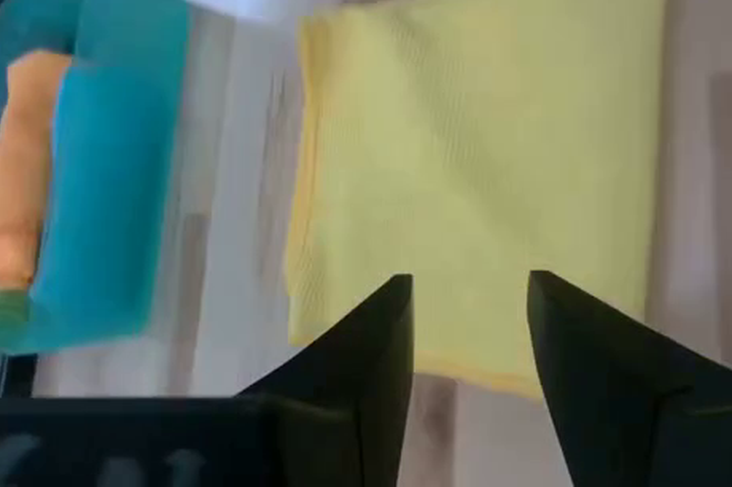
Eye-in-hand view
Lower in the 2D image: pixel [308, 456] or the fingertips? pixel [308, 456]
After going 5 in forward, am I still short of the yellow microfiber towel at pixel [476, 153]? no
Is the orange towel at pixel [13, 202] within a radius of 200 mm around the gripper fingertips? no
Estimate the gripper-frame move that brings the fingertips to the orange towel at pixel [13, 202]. left 10.6 in, then down 2.1 in, then forward 8.1 in
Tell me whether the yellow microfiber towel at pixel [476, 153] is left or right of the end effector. right
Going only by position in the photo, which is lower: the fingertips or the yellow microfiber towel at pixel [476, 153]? the fingertips
